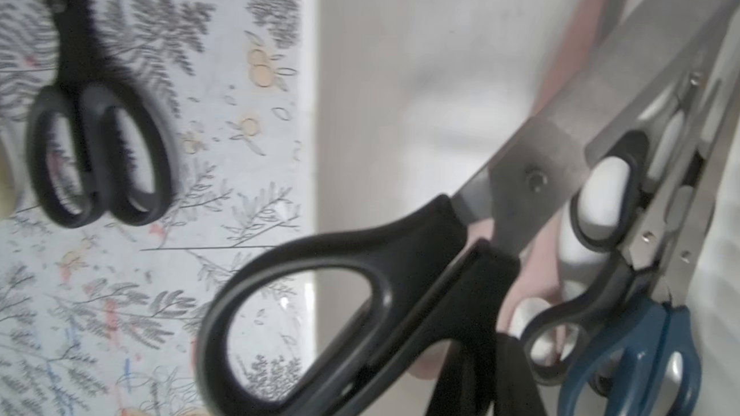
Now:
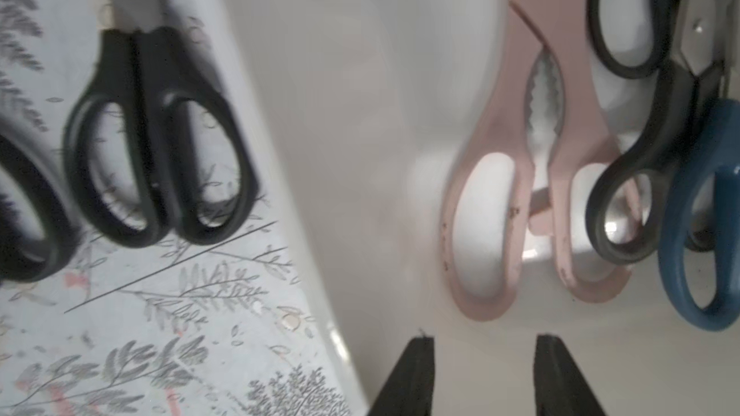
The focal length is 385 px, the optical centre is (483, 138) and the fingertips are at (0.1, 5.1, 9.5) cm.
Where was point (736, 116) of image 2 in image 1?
[651, 314]
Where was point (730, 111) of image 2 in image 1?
[648, 309]
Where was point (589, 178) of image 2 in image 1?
[533, 308]
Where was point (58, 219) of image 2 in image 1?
[167, 184]
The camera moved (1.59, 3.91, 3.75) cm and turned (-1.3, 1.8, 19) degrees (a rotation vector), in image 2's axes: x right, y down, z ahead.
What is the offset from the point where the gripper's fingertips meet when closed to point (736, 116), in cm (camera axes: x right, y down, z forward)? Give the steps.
In image 1: (651, 314)
Lens distortion: small, but non-square pixels can throw off triangulation
Depth ~ 11.9 cm
Right of the camera = (x - centre x) * depth / focal length = (736 - 483) * 11.9 / 385 = 7.8 cm
Down from the camera = (y - centre y) * depth / focal length = (116 - 138) * 11.9 / 385 = -0.7 cm
From the fingertips = (right, down, depth) - fingertips = (7.8, -0.7, 11.9) - (0.1, 5.1, 9.5) = (7.7, -5.8, 2.4) cm
Between the fingers? no
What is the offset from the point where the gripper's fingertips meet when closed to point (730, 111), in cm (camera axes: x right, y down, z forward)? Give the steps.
In image 1: (648, 309)
Lens distortion: small, but non-square pixels can throw off triangulation
Depth ~ 11.9 cm
Right of the camera = (x - centre x) * depth / focal length = (730 - 483) * 11.9 / 385 = 7.6 cm
Down from the camera = (y - centre y) * depth / focal length = (111 - 138) * 11.9 / 385 = -0.8 cm
From the fingertips = (right, down, depth) - fingertips = (7.6, -0.8, 11.9) - (0.1, 5.1, 9.5) = (7.5, -5.9, 2.4) cm
Between the fingers? no
